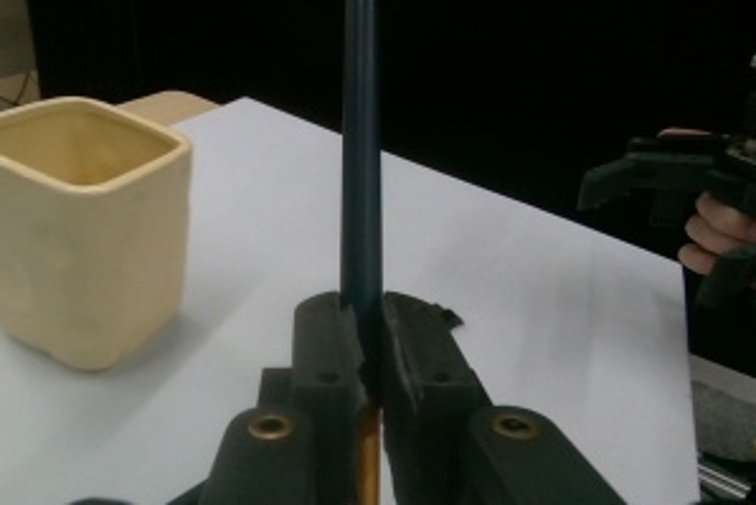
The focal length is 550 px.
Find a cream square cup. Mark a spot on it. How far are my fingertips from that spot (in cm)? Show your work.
Where the fingertips would meet: pixel (357, 341), depth ~ 11.4 cm
Cream square cup: pixel (72, 168), depth ~ 30.0 cm
Ahead = object depth - fingertip depth = 30.0 - 11.4 = 18.6 cm
Right of the fingertips ~ -14.0 cm
Down from the fingertips ~ -8.2 cm
Total distance = sqrt(ahead**2 + right**2 + down**2) = sqrt(18.6**2 + (-14.0)**2 + (-8.2)**2) = 24.7 cm
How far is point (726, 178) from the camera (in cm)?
32.6
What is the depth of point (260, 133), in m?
0.577
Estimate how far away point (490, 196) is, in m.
0.566
